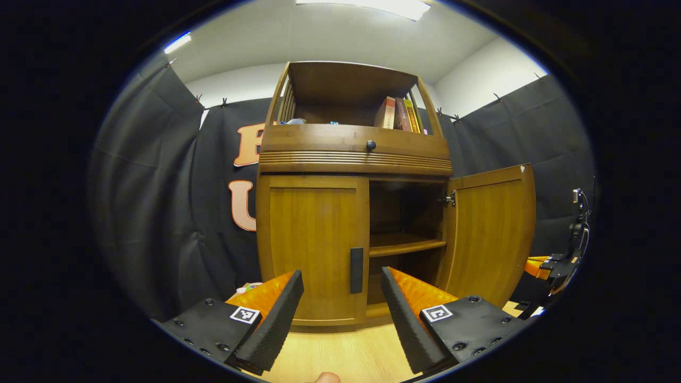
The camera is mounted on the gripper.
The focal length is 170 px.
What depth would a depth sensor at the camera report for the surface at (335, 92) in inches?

I'd say 30.4 inches.

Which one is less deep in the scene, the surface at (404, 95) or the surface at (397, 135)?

The surface at (397, 135) is closest.

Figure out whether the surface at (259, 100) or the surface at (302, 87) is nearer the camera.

The nearer one is the surface at (302, 87).

